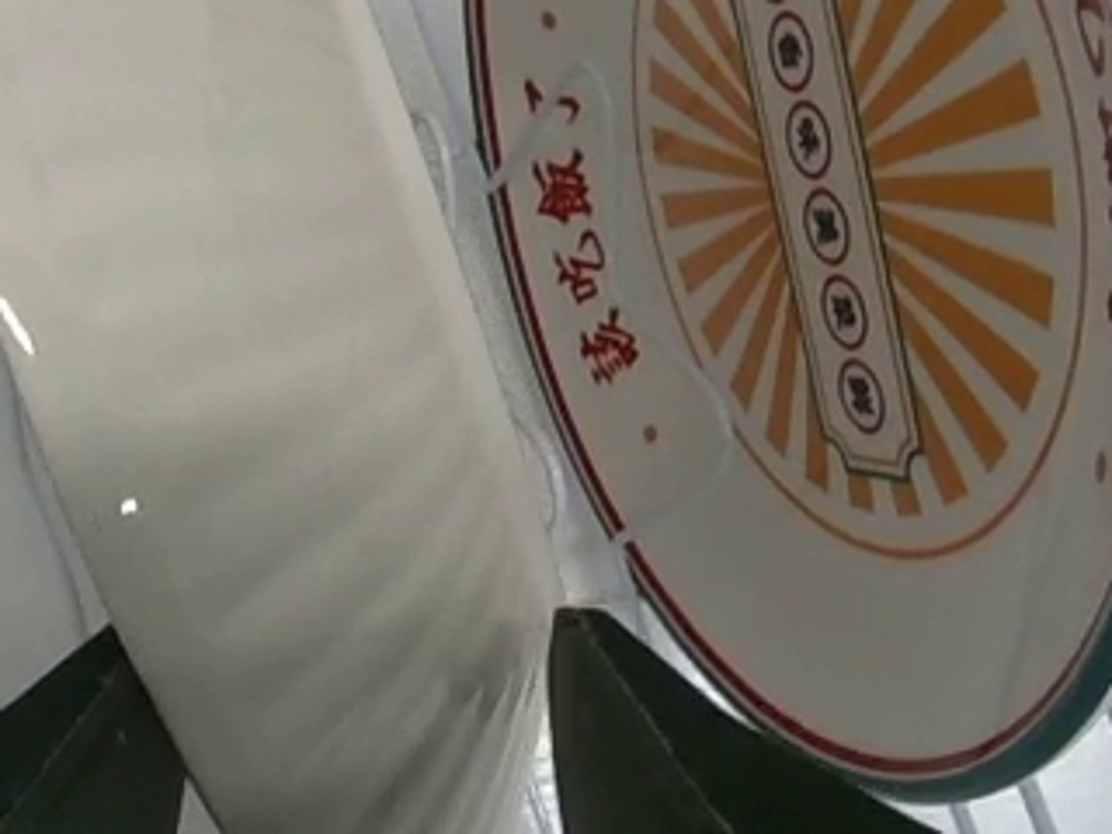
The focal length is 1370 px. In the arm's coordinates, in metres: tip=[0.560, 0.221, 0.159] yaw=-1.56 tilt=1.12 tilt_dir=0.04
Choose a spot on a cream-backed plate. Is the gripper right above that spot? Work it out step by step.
Cream-backed plate: at (206, 234)
Going straight down, the gripper lands at: (357, 639)
Error right in the image: about -0.012 m
Error up in the image: about 0.035 m
Image right, in the arm's axes = (cos(yaw), sin(yaw)) = (cos(-1.56), sin(-1.56)) = (0.011, -1.000)
Image up, in the arm's axes = (-sin(yaw), cos(yaw)) = (1.000, 0.011)
Move = error right * image right + error up * image up = -0.012 * (0.011, -1.000) + 0.035 * (1.000, 0.011) = (0.035, 0.012) m
Target = tip + move = (0.560, 0.221) + (0.035, 0.012) = (0.595, 0.233) m
Distance to move = sqrt(0.035^2 + 0.012^2) = 0.037 m
Lined up (within 0.02 m)? 0.037 >= 0.02, so no
